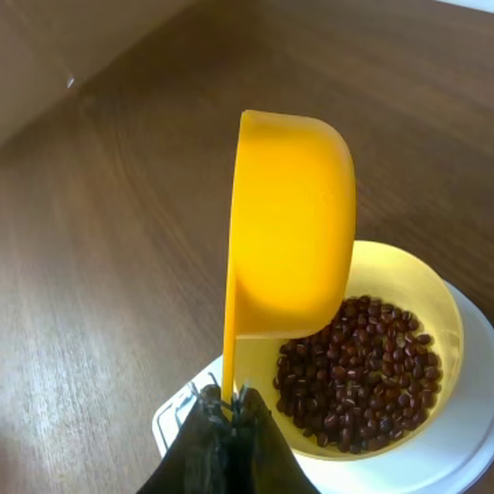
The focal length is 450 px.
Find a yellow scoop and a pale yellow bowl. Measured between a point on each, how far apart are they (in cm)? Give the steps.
Yellow scoop: at (292, 203), depth: about 10.0 cm
Pale yellow bowl: at (391, 275), depth: about 25.7 cm
Offset in the image plane: about 8.1 cm
Depth offset = 25.7 - 10.0 = 15.7 cm
Distance = sqrt(offset in the image plane^2 + depth offset^2) = sqrt(8.1^2 + 15.7^2) = 17.7 cm
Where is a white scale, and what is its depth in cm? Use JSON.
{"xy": [437, 465], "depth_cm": 21.6}
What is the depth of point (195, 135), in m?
0.57
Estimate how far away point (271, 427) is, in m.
0.07
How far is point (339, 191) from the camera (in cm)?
10.4
